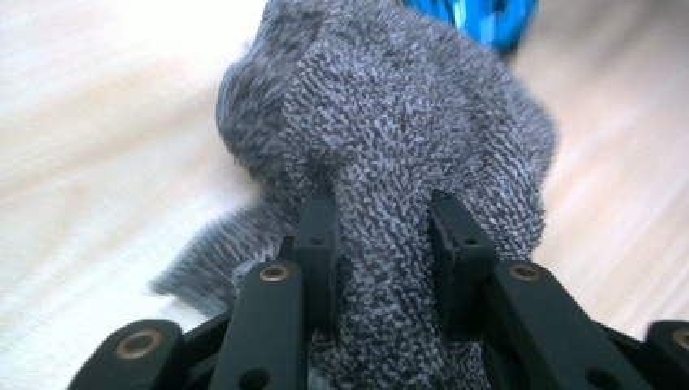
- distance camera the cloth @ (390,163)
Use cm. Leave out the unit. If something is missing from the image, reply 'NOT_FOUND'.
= 9.1
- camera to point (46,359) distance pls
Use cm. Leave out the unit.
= 10.9
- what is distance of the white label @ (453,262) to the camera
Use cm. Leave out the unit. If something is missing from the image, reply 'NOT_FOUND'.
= NOT_FOUND
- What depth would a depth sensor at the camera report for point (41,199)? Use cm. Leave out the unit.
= 12.6
